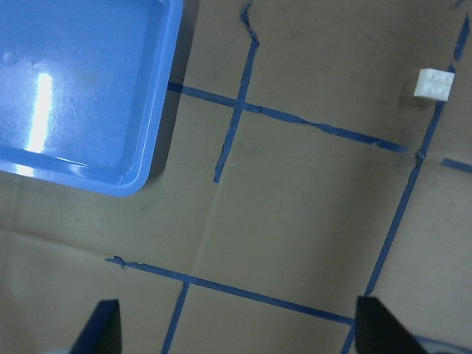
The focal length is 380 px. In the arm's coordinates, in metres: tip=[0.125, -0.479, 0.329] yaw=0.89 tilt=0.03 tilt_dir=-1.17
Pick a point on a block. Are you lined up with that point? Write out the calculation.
Block: pixel (434, 84)
Going straight down, the gripper lands at: (221, 181)
Gap right in the picture ≈ 0.249 m
Gap up in the picture ≈ 0.117 m
Picture right, in the arm's axes = (cos(yaw), sin(yaw)) = (cos(0.89), sin(0.89)) = (0.629, 0.777)
Picture up, in the arm's axes = (-sin(yaw), cos(yaw)) = (-0.777, 0.629)
Move = gap right × picture right + gap up × picture up = 0.249 × (0.629, 0.777) + 0.117 × (-0.777, 0.629) = (0.066, 0.267) m
Target = tip + move = (0.125, -0.479) + (0.066, 0.267) = (0.191, -0.212) m
Length of the move = √(0.066² + 0.267²) = 0.275 m
Lined up (within 0.02 m)? 0.275 ≥ 0.02, so no
